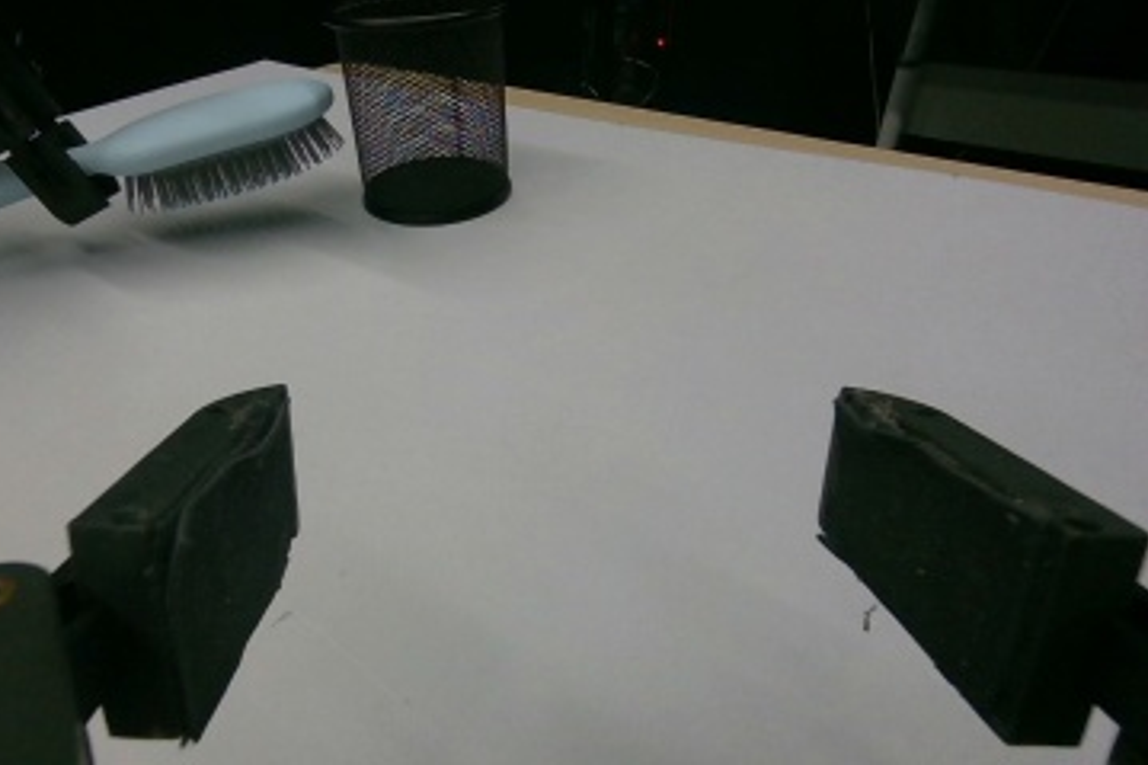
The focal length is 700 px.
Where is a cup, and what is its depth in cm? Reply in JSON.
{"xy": [423, 107], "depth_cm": 32.5}
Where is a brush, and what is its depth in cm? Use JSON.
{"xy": [206, 132], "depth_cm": 33.4}
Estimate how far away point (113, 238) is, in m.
0.373
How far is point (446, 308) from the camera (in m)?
0.297
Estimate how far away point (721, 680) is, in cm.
16.2
